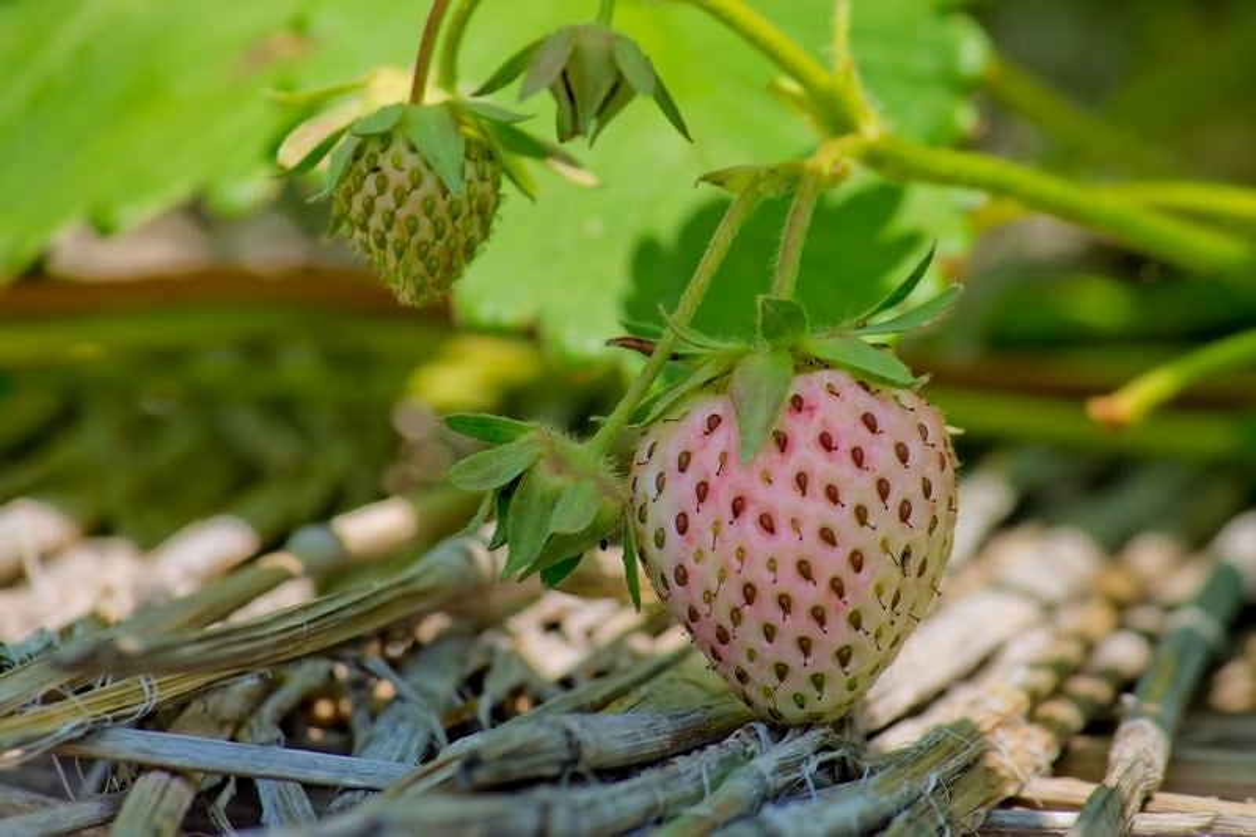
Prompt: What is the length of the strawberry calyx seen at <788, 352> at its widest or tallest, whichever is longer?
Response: 2.9 cm

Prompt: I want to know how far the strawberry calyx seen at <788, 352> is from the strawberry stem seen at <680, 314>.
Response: 1.0 cm

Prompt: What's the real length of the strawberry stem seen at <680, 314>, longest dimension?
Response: 2.8 cm

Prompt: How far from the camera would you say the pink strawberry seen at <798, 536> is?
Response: 23.1 cm

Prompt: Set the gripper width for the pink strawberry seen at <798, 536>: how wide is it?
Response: 2.7 cm

